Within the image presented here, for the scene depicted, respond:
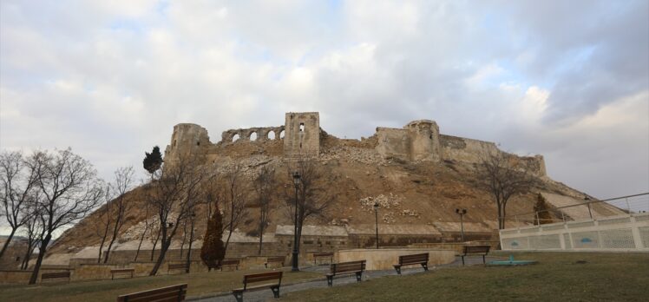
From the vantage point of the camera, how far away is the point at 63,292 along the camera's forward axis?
1200cm

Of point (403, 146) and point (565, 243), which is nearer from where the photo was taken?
point (565, 243)

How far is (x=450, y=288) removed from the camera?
7.33 metres

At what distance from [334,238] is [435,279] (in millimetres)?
21339

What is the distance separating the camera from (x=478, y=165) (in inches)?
2232

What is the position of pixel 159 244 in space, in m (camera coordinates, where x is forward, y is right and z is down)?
(30.84, -13.67, 7.71)

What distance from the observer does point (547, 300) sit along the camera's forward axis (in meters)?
5.67

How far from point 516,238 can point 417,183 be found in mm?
24805

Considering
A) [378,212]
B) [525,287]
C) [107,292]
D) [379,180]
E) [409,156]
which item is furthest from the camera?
[409,156]

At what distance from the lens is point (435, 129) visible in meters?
54.4

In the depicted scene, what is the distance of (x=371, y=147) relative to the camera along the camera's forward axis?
53.8 metres

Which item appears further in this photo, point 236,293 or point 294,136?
point 294,136

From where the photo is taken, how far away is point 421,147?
5284 centimetres

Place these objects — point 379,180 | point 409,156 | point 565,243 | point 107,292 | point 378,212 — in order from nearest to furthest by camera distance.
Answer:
point 107,292, point 565,243, point 378,212, point 379,180, point 409,156

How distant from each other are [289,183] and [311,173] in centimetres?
1069

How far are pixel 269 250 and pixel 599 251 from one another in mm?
21478

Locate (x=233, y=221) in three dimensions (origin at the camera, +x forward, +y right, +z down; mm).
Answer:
(30172, -7333, 5719)

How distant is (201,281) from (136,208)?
33.6 meters

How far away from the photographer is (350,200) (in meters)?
37.7

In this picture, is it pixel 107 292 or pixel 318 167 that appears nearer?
pixel 107 292

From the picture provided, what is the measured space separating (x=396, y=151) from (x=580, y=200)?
26568mm

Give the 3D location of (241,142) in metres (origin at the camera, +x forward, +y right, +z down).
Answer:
(55.34, -12.29, -1.22)

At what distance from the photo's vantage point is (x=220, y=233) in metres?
22.2
